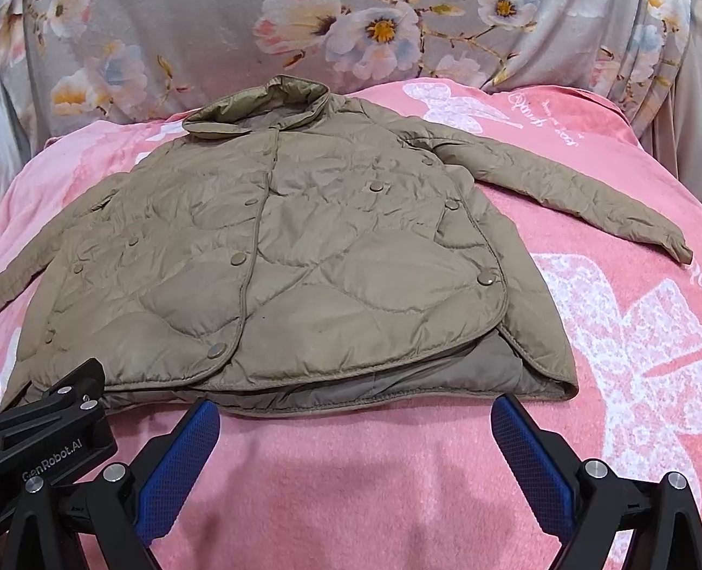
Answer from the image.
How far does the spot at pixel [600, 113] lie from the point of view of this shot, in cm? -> 60.3
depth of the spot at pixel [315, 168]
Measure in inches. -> 13.8
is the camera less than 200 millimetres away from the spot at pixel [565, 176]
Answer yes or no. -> no
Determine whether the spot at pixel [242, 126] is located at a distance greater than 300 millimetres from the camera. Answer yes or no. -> yes
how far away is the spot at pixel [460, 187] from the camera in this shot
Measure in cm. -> 32.4
